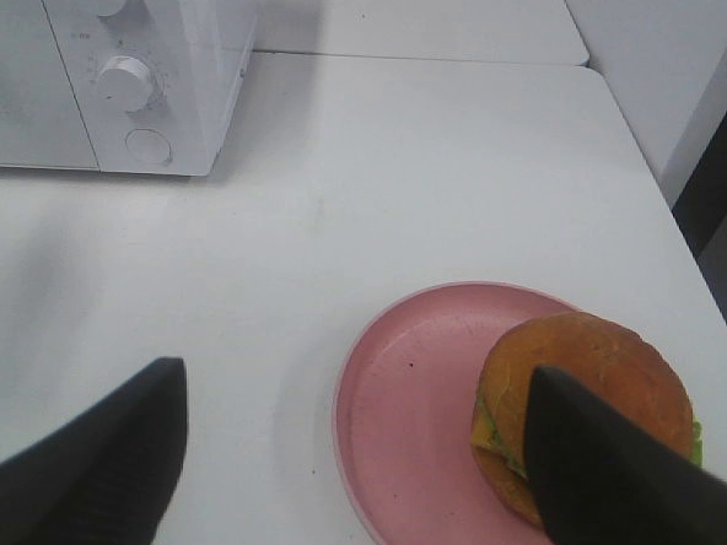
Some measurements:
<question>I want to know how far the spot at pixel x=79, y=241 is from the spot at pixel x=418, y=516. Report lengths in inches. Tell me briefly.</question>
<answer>Roughly 13.0 inches.</answer>
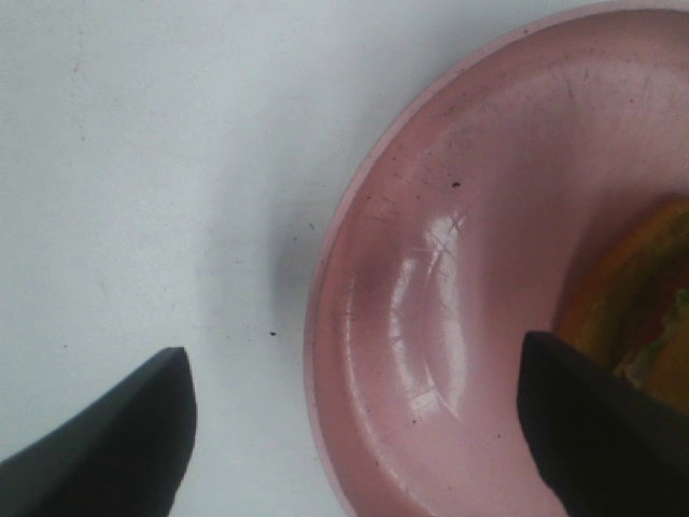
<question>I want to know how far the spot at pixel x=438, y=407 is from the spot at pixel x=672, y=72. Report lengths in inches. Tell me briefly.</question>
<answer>Roughly 5.4 inches.</answer>
